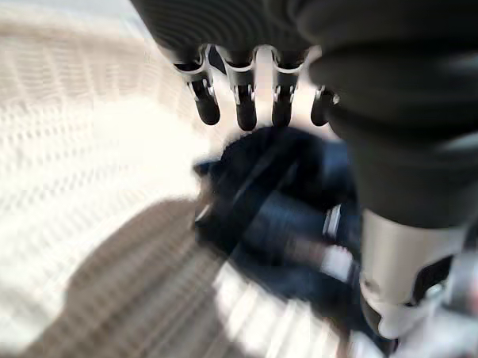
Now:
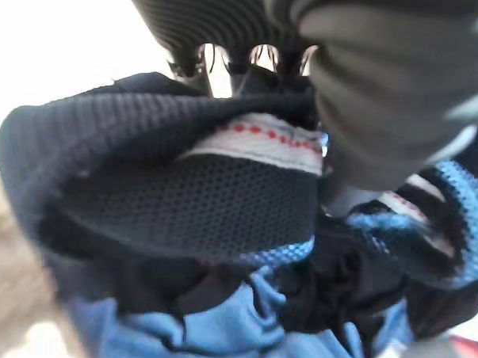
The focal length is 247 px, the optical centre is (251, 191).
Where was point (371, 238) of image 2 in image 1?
moved
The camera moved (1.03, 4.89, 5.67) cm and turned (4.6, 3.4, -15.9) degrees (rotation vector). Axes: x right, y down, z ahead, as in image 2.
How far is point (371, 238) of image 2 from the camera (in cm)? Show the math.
Same point in image 1: it moved, so can't triangulate
Estimated depth ~ 7.4 cm
